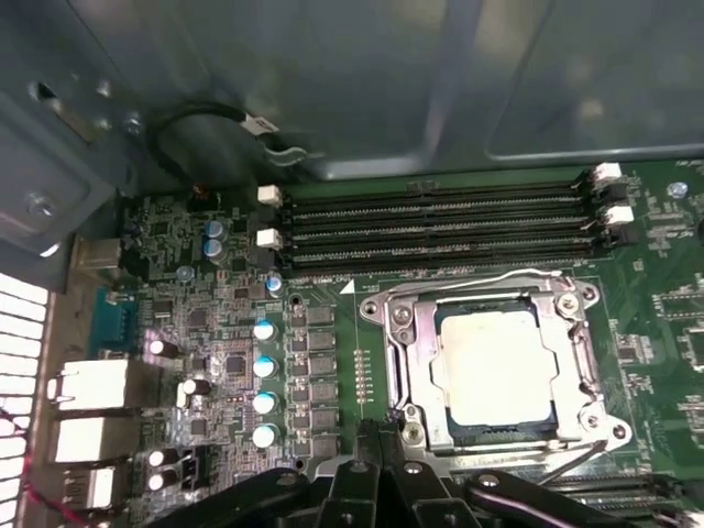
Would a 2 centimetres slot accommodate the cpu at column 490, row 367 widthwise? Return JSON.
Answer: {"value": false}
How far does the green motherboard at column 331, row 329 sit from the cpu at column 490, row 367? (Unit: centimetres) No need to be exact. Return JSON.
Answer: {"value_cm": 7}
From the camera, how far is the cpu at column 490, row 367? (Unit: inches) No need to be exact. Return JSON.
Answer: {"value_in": 7}
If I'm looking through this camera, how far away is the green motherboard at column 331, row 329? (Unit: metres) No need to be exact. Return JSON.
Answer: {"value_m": 0.19}
